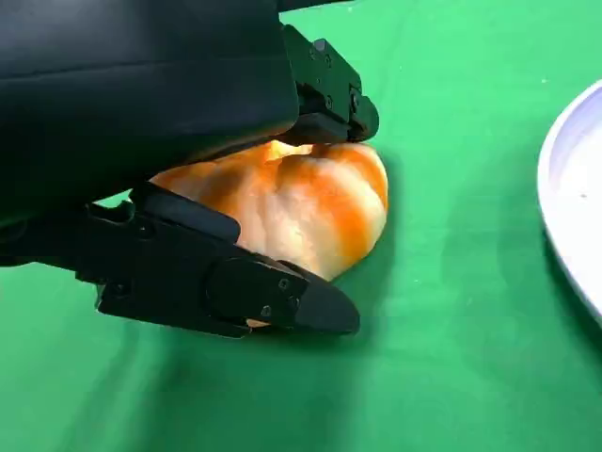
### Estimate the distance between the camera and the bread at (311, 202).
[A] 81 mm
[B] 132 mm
[B]

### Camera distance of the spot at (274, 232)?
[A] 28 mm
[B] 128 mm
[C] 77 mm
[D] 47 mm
[B]

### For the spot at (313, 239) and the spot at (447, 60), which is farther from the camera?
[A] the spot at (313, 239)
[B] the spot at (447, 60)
[B]

